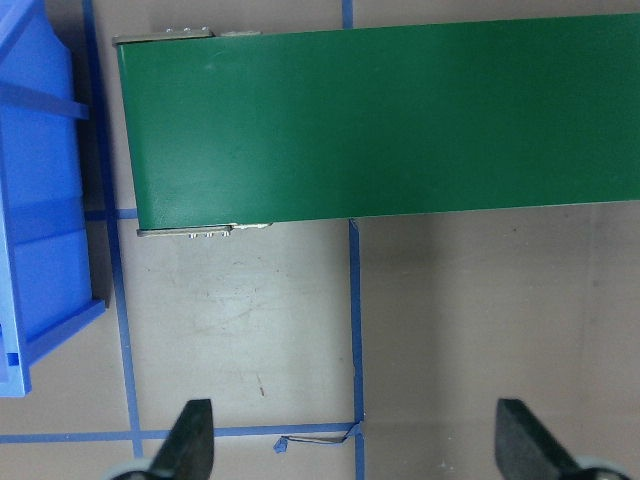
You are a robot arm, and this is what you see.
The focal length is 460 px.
Along the gripper's pointing direction, how far is the fingertip plane from the blue bin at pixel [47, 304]? Give it in centimetres.
22.5
Lateral offset, tool tip to the blue bin? Give it in centimetres.
24.5 to the left
